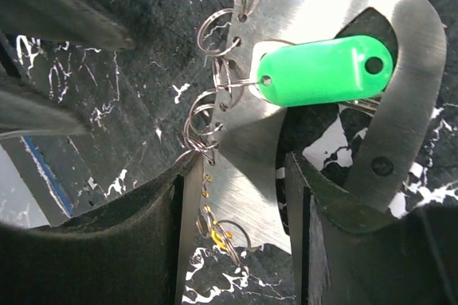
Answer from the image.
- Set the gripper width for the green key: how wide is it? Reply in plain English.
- Close to 22 mm.
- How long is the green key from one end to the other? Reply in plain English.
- It measures roughly 50 mm.
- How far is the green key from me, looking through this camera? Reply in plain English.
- That's 121 mm.
